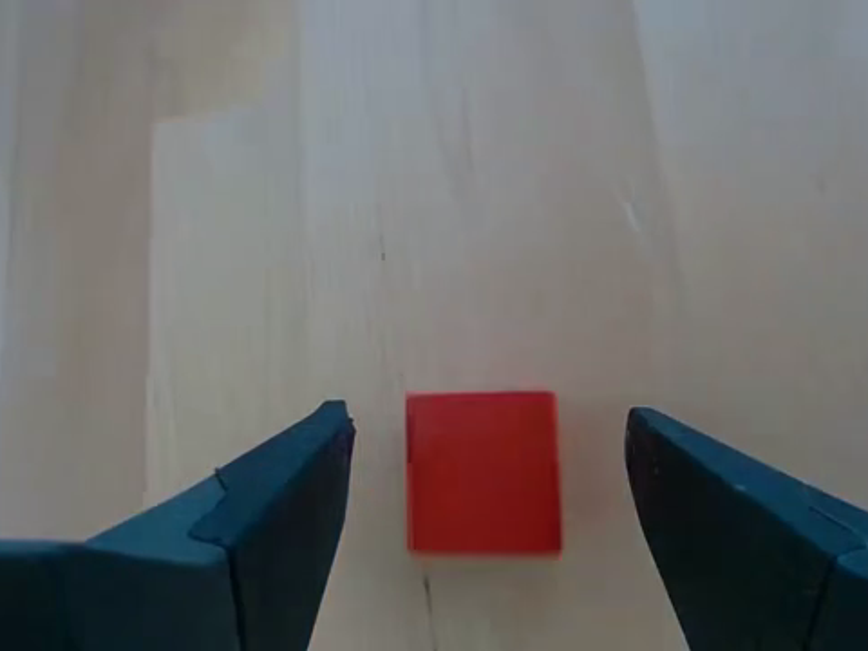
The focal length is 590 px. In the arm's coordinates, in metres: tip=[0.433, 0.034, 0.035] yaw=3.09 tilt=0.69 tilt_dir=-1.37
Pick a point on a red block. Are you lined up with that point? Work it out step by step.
Red block: pixel (485, 472)
Spot straight below the gripper: (497, 440)
Error right in the image ≈ -0.003 m
Error up in the image ≈ -0.006 m
Image right, in the arm's axes = (cos(yaw), sin(yaw)) = (cos(3.09), sin(3.09)) = (-0.999, 0.052)
Image up, in the arm's axes = (-sin(yaw), cos(yaw)) = (-0.052, -0.999)
Move = error right * image right + error up * image up = -0.003 * (-0.999, 0.052) + (-0.006) * (-0.052, -0.999) = (0.003, 0.006) m
New position = tip + move = (0.433, 0.034) + (0.003, 0.006) = (0.436, 0.040) m
Distance to move = sqrt(0.003^2 + 0.006^2) = 0.007 m
Lined up (within 0.02 m)? 0.007 < 0.02, so yes
